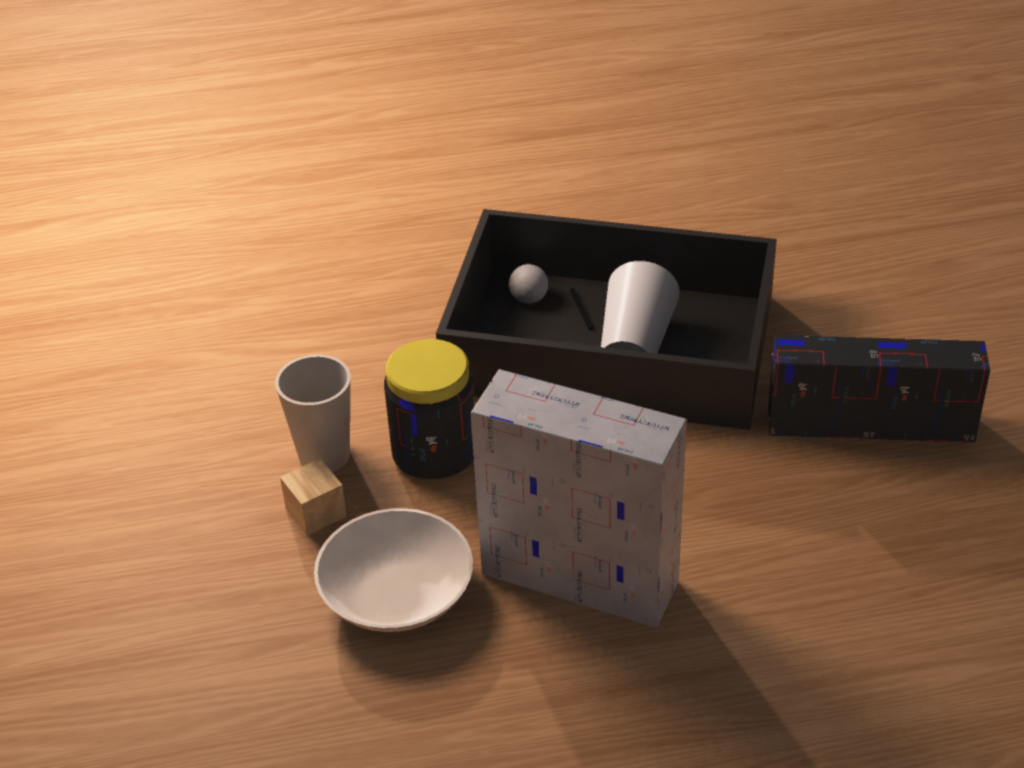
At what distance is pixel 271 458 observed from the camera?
5.176 feet

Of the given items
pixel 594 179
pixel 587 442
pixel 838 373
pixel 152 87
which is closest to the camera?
pixel 587 442

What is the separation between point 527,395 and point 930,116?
2.764 ft

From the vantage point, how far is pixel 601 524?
1.35 meters

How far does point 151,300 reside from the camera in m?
1.76

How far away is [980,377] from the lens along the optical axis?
4.944ft

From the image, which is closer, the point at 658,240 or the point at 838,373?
the point at 838,373

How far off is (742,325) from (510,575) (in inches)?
15.95

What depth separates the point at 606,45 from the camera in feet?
6.90

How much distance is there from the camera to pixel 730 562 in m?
1.46

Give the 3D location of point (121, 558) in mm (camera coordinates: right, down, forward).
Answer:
(-345, 154, 1490)

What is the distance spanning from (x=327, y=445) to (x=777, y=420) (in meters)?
0.41

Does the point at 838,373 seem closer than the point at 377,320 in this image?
Yes

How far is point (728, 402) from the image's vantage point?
5.139 feet

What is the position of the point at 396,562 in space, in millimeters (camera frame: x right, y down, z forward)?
(-101, 156, 1470)

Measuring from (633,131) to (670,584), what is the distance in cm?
71.2

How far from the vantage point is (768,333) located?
1686mm
